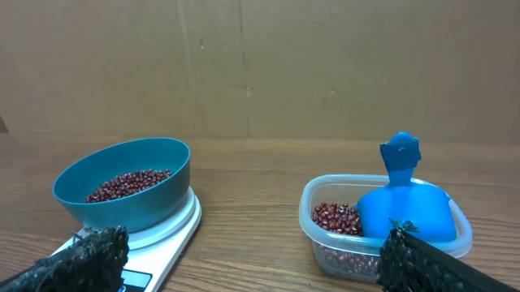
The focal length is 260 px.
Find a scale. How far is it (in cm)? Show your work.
Pixel: (158, 243)
Edge pixels: (142, 231), (180, 255)
Size in pixels = sqrt((180 - 142)^2 + (255 - 231)^2) = 45 px
Actual size ≈ 5.5 cm
Distance from the camera = focal length * actual size / size in pixels = 260 * 5.5 / 45 = 31.8 cm
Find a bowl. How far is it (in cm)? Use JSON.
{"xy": [136, 211], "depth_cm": 29.1}
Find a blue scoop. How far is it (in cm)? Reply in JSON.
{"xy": [407, 199], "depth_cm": 23.9}
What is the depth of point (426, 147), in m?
0.545
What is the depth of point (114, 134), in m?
0.750
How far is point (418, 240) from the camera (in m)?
0.081
